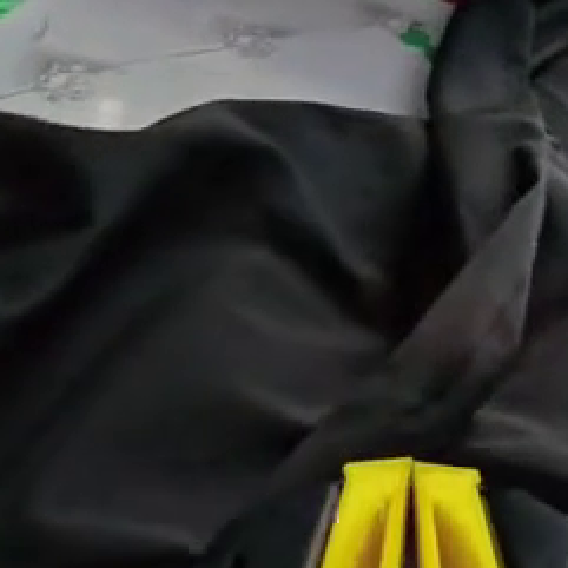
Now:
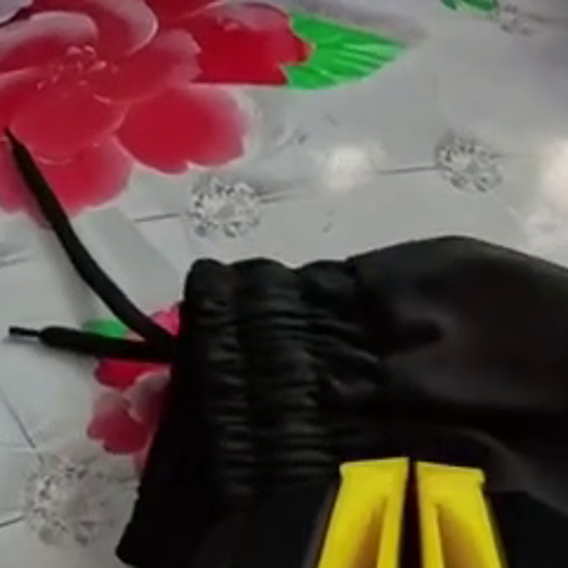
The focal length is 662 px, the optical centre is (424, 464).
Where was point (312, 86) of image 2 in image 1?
out of view
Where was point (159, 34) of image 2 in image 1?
out of view
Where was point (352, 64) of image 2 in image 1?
out of view
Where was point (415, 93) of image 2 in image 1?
[26, 34]
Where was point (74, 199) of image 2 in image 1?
out of view
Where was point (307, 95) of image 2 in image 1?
out of view
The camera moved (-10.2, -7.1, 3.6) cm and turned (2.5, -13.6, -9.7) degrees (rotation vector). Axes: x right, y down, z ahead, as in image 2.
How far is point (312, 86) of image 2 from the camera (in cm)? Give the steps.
Match in image 1: out of view, so can't triangulate
Depth ≈ 28.6 cm
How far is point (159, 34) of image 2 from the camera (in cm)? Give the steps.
Match in image 1: out of view, so can't triangulate
Depth ≈ 27.8 cm
